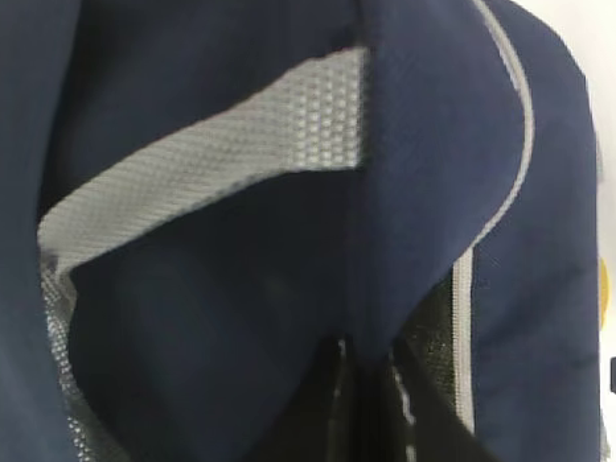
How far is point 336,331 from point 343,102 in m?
0.04

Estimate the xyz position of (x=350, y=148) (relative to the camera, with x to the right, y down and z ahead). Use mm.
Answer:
(6, -12, 95)

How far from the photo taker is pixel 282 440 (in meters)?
0.08

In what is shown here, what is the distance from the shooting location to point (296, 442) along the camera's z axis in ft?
0.27

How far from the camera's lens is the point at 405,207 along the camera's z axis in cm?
9.8

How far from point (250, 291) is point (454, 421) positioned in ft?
0.16

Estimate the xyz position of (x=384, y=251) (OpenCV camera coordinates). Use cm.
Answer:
(1.2, 0.3, 9.8)

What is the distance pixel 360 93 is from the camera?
0.09m

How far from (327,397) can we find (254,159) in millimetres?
37

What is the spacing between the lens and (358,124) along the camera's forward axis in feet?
0.31

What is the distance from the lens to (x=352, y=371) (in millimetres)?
102

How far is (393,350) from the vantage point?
0.11 metres

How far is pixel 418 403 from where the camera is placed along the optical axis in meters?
0.09

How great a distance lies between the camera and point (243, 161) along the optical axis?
101 millimetres

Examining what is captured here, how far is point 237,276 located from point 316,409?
0.04m

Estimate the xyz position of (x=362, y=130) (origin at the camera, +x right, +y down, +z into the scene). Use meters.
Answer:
(0.008, -0.015, 0.094)

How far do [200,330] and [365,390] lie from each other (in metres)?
0.04
